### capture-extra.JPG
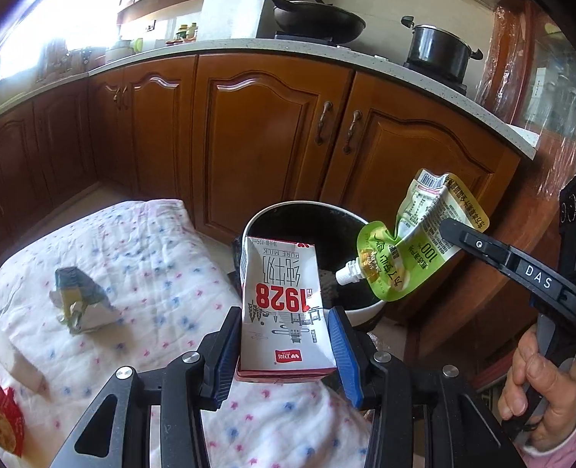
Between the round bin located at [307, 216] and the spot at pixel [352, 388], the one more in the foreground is the spot at pixel [352, 388].
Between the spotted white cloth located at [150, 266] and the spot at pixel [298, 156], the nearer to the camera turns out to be the spotted white cloth located at [150, 266].
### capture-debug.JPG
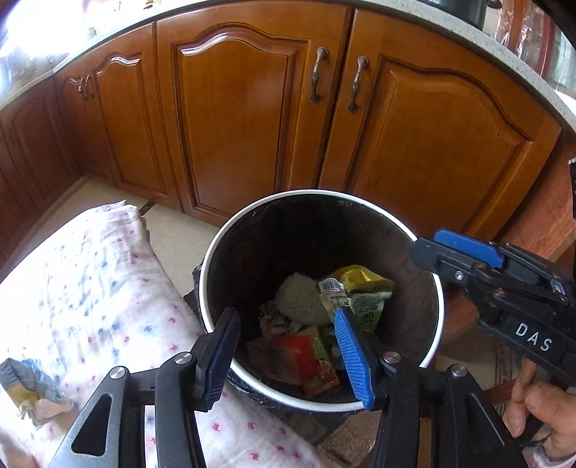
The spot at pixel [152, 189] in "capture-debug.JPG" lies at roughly 74.5 cm from the camera.
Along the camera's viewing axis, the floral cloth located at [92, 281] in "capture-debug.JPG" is 18.1 cm out.
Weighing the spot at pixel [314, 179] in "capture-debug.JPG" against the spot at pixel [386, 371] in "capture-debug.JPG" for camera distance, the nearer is the spot at pixel [386, 371] in "capture-debug.JPG".
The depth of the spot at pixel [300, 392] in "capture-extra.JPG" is 17.9 cm.
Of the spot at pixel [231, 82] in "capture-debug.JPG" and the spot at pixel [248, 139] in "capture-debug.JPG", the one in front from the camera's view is the spot at pixel [231, 82] in "capture-debug.JPG".
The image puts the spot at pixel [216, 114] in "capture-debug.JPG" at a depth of 44.1 cm.
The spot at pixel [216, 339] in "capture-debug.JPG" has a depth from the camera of 7.9 cm.
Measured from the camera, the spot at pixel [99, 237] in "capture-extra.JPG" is 27.2 cm away.
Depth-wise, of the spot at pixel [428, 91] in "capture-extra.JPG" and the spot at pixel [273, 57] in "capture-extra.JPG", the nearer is the spot at pixel [428, 91] in "capture-extra.JPG".
